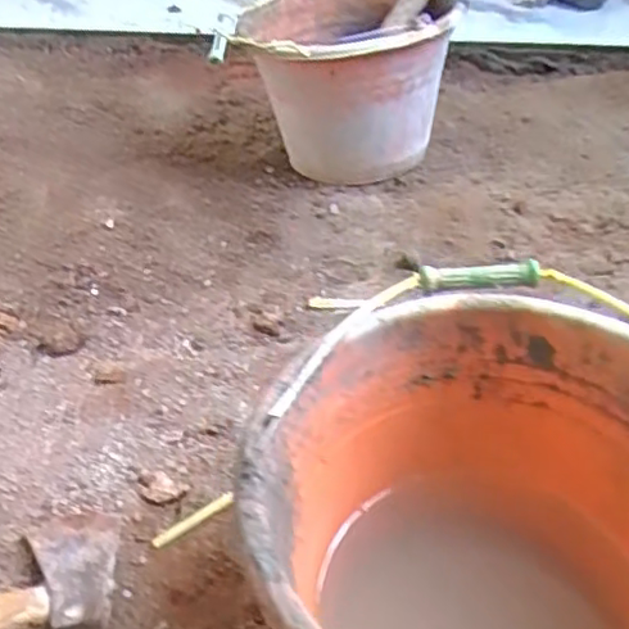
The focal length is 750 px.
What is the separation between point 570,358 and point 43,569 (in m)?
0.40

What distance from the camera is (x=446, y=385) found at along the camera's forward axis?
520mm

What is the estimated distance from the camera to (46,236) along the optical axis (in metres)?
0.95

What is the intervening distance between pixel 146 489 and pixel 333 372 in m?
0.23

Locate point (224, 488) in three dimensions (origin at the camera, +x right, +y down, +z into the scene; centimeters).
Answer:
(-7.5, 14.4, 62.4)

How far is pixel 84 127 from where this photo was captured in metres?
1.21

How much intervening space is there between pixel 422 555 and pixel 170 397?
27.4 centimetres

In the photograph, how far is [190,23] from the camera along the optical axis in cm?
143.9

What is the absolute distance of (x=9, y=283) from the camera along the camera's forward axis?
34.34 inches

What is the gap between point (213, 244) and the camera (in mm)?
898

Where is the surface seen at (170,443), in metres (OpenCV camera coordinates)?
(-0.126, 0.113, 0.657)

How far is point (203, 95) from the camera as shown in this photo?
1.25 metres

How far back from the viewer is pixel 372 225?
92.7 cm

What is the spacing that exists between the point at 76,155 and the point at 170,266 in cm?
36.0

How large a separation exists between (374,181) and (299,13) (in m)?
0.24

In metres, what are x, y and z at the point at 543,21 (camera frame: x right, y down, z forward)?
(0.430, -0.550, 1.408)

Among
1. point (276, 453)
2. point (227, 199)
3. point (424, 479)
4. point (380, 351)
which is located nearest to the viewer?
point (276, 453)

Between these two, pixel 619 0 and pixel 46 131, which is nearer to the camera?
pixel 46 131

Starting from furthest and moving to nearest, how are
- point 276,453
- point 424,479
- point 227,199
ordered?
point 227,199 → point 424,479 → point 276,453

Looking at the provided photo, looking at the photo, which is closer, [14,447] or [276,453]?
[276,453]

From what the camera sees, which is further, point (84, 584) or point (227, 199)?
point (227, 199)

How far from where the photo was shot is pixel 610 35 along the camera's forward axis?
1.35 metres

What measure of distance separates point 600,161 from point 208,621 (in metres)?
0.78
